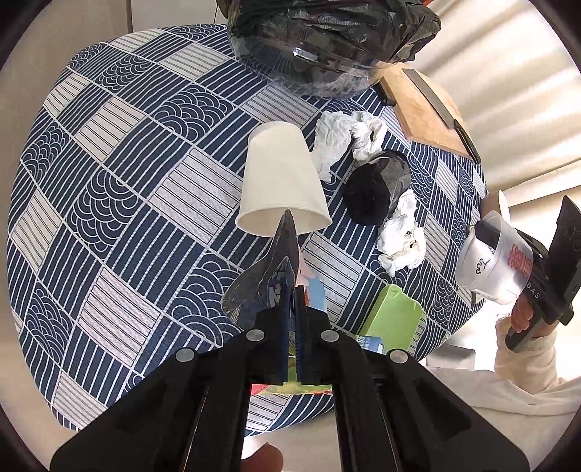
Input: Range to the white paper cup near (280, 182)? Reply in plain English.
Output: The distance between the lens and the white paper cup near (280, 182) is 16.1 cm.
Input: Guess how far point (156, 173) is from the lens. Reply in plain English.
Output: Seen from the camera, point (156, 173) lies at a depth of 18.3 cm.
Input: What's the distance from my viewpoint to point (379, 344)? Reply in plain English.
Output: The depth of point (379, 344) is 16.6 cm.
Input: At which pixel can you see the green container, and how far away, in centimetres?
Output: (394, 320), 20.8 cm
